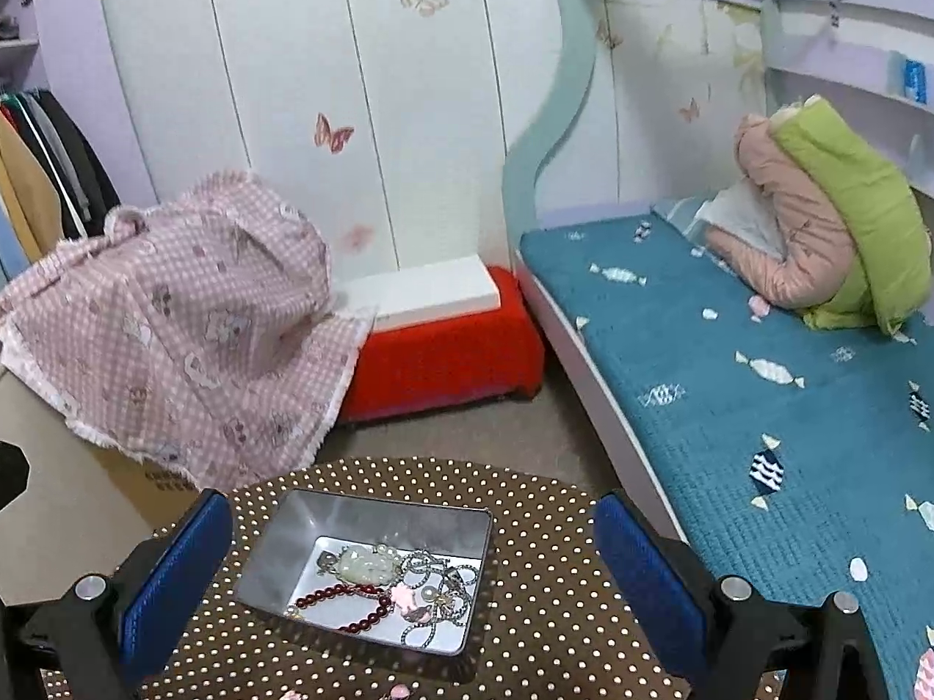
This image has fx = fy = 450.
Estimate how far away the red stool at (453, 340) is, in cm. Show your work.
Real size ~ 50.2 cm
Edge pixels: (360, 354), (534, 328)
Apparent size = sqrt((534 - 360)**2 + (354 - 328)**2) = 176 px
Distance from the camera = focal length * real size / apparent size = 450 * 50.2 / 176 = 128.4 cm
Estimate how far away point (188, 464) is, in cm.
90.3
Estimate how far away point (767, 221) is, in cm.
89.0
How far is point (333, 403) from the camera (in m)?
1.21
